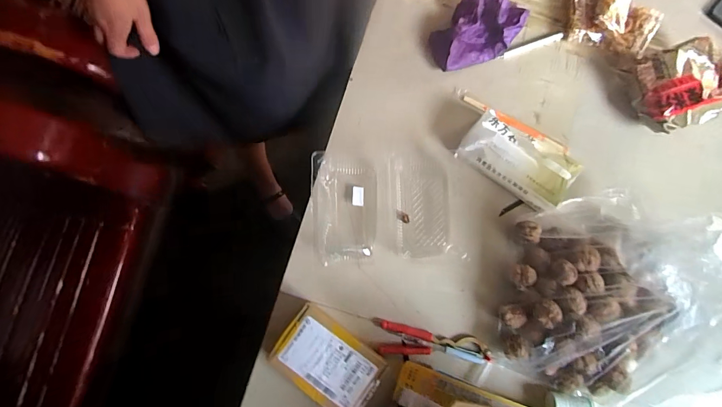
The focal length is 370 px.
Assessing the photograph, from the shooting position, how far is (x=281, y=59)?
1.772 feet

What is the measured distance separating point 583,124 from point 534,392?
17.54 inches

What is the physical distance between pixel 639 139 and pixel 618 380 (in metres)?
0.41

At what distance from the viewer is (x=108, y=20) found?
46.0 cm

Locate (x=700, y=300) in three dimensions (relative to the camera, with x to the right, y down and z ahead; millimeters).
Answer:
(392, 112, 425)

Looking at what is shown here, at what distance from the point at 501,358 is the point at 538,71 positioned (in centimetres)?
49.2

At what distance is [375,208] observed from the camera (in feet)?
1.99

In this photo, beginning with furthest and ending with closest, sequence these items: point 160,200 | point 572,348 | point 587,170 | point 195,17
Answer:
point 160,200 > point 587,170 > point 572,348 > point 195,17

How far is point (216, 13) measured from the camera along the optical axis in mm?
480

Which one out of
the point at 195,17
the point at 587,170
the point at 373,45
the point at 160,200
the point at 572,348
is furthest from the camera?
the point at 160,200

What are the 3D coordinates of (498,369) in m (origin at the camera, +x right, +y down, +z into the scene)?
(0.205, 0.246, 0.548)

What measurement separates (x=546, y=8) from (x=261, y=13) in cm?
53.3

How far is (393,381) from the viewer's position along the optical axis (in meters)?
0.54

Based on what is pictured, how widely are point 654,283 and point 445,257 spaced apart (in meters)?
0.27

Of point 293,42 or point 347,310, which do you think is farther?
point 347,310

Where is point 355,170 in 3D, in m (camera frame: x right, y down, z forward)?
(-0.009, -0.055, 0.623)

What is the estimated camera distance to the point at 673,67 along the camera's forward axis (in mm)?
592

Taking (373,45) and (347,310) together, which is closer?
(347,310)

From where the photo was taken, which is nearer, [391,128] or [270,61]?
[270,61]

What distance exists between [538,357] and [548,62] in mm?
500

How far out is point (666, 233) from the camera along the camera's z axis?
0.49 m

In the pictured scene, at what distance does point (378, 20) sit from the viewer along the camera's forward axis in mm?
680

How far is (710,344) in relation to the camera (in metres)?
0.41
